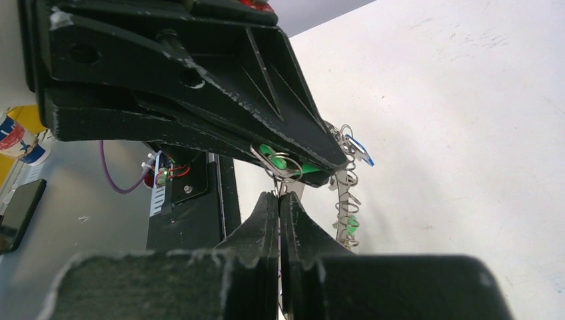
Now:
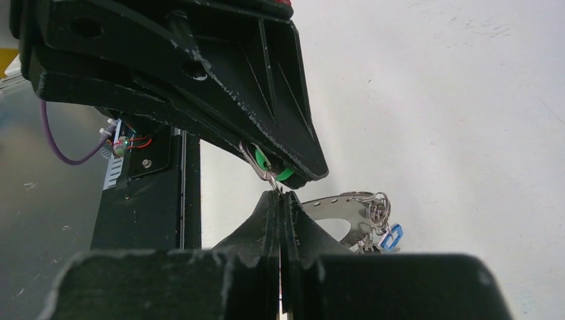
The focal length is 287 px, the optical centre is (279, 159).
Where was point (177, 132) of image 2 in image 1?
[211, 159]
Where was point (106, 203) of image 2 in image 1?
[154, 228]
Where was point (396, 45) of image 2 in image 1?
[403, 63]
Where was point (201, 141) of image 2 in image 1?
[234, 165]
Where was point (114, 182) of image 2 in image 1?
[159, 209]
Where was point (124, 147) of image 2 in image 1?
[164, 177]
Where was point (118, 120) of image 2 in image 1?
[157, 153]
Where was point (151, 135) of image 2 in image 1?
[189, 163]
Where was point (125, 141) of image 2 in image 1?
[165, 172]
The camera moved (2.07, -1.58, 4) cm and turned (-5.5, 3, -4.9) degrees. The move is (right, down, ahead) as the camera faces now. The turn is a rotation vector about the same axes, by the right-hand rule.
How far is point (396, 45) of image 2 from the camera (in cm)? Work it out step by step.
Same point in image 1: (403, 63)
Lens distortion: small
Corrected for the turn = (403, 63) rotated by (5.5, -3, 4.9) degrees = (399, 44)
Shift in x = 399 − 396 = 3 px, too small to triangulate
Depth ≈ 45.6 cm
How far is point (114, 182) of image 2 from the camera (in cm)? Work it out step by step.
Same point in image 1: (159, 209)
Lens distortion: small
Corrected for the turn = (159, 209) rotated by (5.5, -3, 4.9) degrees = (140, 171)
Shift in x = 140 − 114 = 26 px
Pixels from centre = 140 − 279 = -139 px
Depth = (focal length × move right − pixels from centre × move ahead) ÷ shift = (287 × 2.07 − (-139) × 4) ÷ 26 = (594.09 − (-556)) ÷ 26 = 1150.09 ÷ 26 = 44.2 cm
